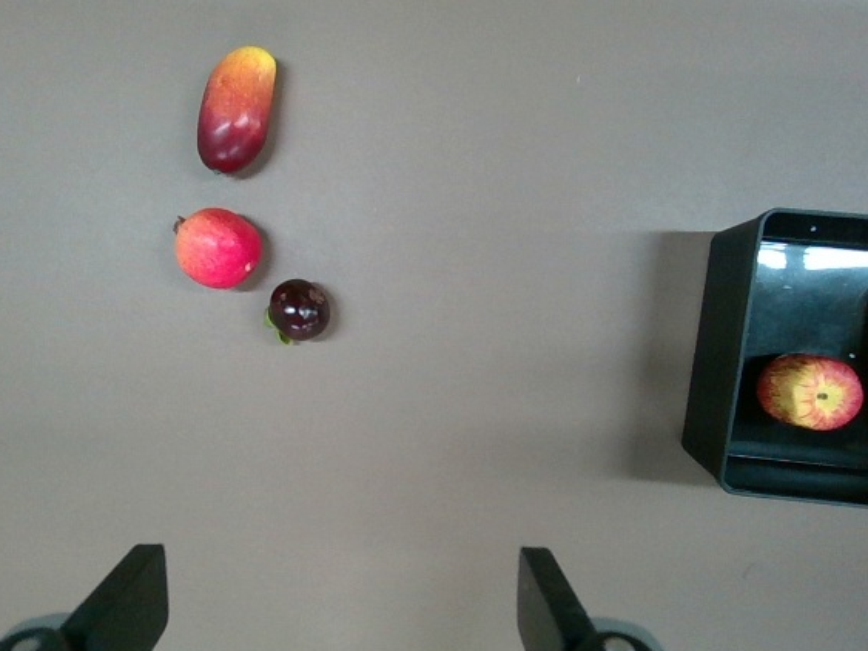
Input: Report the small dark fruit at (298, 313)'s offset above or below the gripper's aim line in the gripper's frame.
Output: up: 0.063 m
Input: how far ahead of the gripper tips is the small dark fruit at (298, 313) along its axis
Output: 0.418 m
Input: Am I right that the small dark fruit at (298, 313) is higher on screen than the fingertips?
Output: yes
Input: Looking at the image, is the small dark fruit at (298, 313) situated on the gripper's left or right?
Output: left
